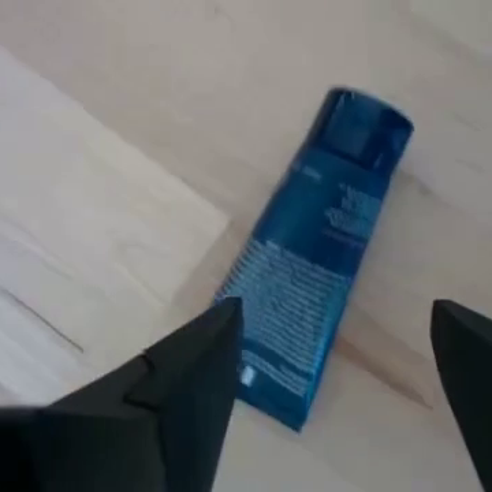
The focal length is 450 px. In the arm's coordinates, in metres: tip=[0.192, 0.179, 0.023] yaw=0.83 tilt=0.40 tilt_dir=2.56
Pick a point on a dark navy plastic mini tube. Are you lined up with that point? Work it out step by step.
Dark navy plastic mini tube: pixel (297, 264)
Where the gripper would land: (340, 308)
Error right in the image ≈ -0.012 m
Error up in the image ≈ 0.013 m
Image right, in the arm's axes = (cos(yaw), sin(yaw)) = (cos(0.83), sin(0.83)) = (0.675, 0.738)
Image up, in the arm's axes = (-sin(yaw), cos(yaw)) = (-0.738, 0.675)
Move = error right × image right + error up × image up = -0.012 × (0.675, 0.738) + 0.013 × (-0.738, 0.675) = (-0.018, 0.000) m
New position = tip + move = (0.192, 0.179) + (-0.018, 0.000) = (0.174, 0.179) m
Distance to move = √((-0.018)² + 0.000²) = 0.018 m
Lined up (within 0.02 m)? 0.018 < 0.02, so yes
